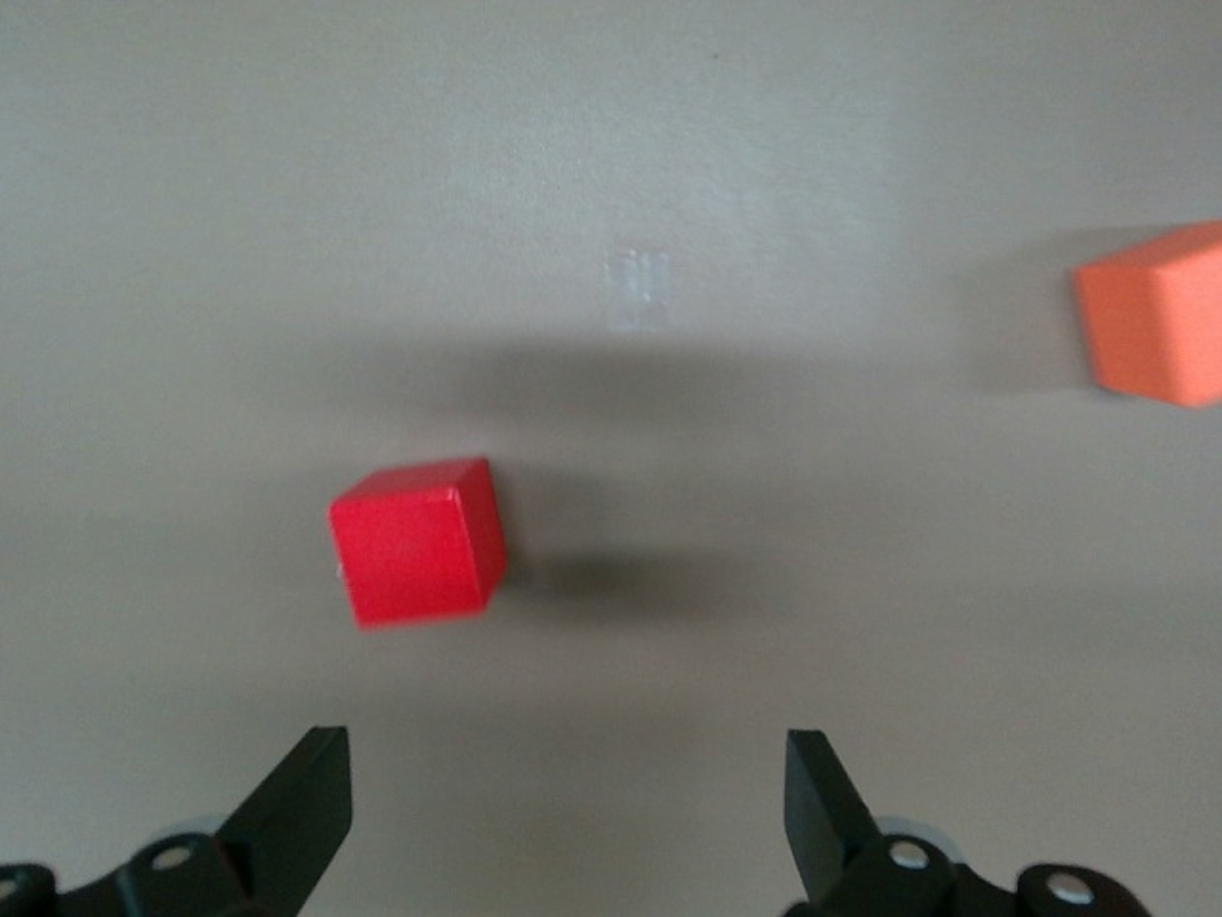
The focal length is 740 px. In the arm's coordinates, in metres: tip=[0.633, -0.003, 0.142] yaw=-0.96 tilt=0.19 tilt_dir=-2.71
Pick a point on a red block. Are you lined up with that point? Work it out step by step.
Red block: at (417, 535)
Spot straight below the gripper: (603, 518)
Gap right in the picture ≈ -0.062 m
Gap up in the picture ≈ 0.012 m (measured in the arm's xy plane; from this camera angle, the point appears below the landing spot)
Picture right, in the arm's axes = (cos(yaw), sin(yaw)) = (cos(-0.96), sin(-0.96)) = (0.574, -0.819)
Picture up, in the arm's axes = (-sin(yaw), cos(yaw)) = (0.819, 0.574)
Move = gap right × picture right + gap up × picture up = -0.062 × (0.574, -0.819) + 0.012 × (0.819, 0.574) = (-0.026, 0.058) m
Goal = tip + move = (0.633, -0.003) + (-0.026, 0.058) = (0.607, 0.055) m
Length of the move = √((-0.026)² + 0.058²) = 0.064 m
Lined up (within 0.02 m)? 0.064 ≥ 0.02, so no
